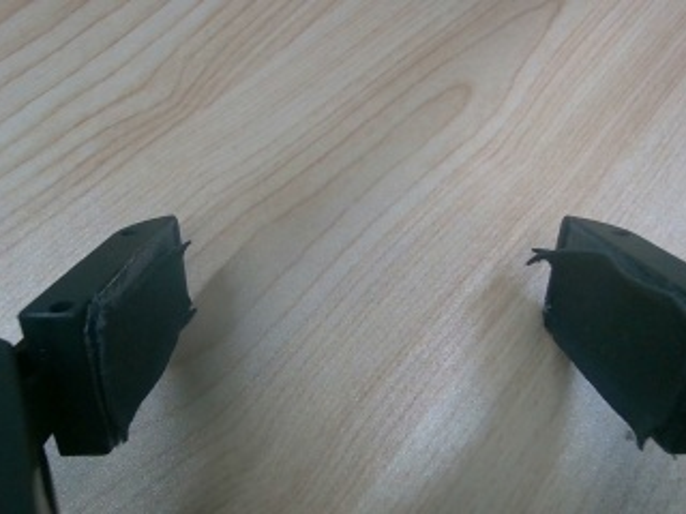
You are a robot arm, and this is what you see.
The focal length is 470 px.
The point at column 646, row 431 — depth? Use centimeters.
7
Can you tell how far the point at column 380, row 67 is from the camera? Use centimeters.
13
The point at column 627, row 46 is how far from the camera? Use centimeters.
14
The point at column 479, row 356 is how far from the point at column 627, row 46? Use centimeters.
11
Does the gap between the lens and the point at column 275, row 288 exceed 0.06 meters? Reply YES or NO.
YES.
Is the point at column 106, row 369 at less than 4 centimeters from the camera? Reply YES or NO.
NO.
